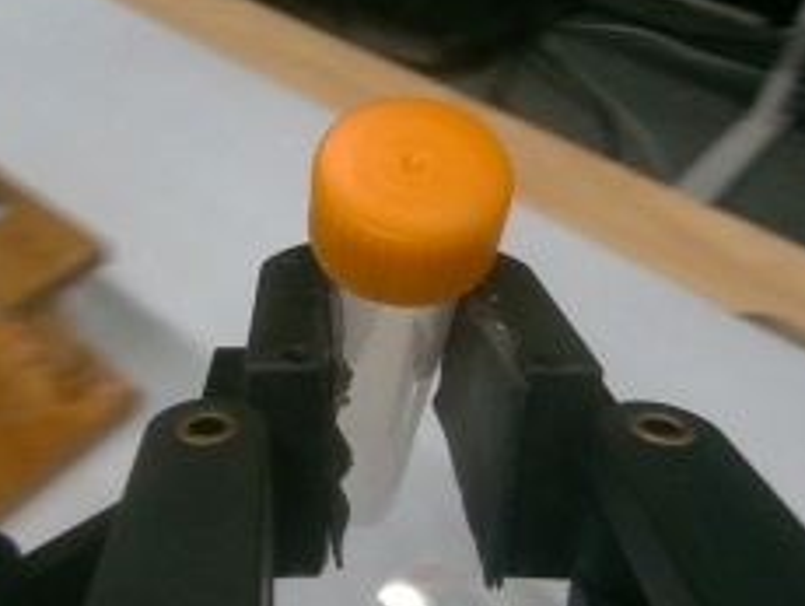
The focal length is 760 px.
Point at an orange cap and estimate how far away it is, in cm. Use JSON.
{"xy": [411, 180], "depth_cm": 6.4}
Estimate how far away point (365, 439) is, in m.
0.103
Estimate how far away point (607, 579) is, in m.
0.072
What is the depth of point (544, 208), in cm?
41.6
